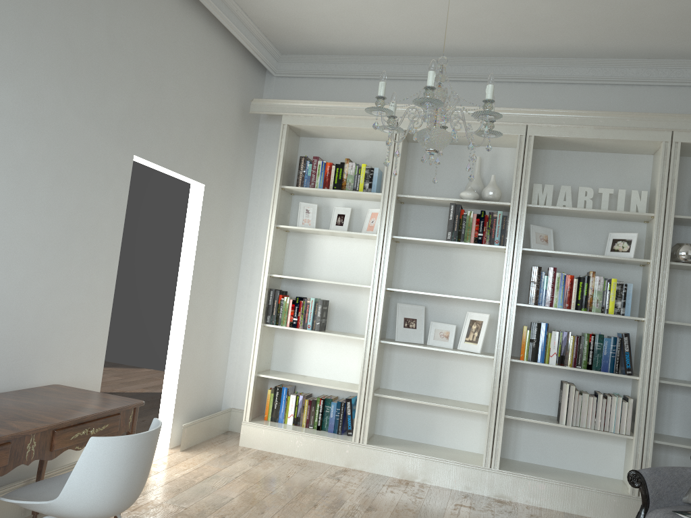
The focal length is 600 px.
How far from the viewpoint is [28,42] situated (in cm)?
284

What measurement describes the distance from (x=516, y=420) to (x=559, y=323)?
817 mm

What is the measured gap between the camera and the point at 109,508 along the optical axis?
2.17 meters

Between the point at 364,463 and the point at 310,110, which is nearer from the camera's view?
the point at 364,463

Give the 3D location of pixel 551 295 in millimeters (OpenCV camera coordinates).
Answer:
(1497, 267, 4347)

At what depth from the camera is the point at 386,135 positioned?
488 cm

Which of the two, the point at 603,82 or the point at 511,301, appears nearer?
the point at 511,301

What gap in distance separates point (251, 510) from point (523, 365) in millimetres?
2341

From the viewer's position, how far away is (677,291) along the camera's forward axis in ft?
14.4

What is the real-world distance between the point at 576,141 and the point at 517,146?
434mm

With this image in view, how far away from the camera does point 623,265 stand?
451cm

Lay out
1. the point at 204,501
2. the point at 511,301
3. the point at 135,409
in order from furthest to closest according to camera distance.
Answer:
the point at 511,301
the point at 204,501
the point at 135,409

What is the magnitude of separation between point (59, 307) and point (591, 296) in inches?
136

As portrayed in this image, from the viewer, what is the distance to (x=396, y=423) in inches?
191

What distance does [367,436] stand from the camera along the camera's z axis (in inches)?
178

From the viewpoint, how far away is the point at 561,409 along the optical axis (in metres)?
4.25

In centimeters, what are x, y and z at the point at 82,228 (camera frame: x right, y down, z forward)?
(-146, -17, 332)

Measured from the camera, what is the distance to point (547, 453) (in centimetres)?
454

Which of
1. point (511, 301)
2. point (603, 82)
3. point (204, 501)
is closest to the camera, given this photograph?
point (204, 501)

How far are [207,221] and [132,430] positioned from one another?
208 centimetres

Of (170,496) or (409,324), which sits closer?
(170,496)

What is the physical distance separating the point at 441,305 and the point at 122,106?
9.11 feet

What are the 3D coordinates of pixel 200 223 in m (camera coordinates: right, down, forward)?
(-1.10, -0.27, 4.56)
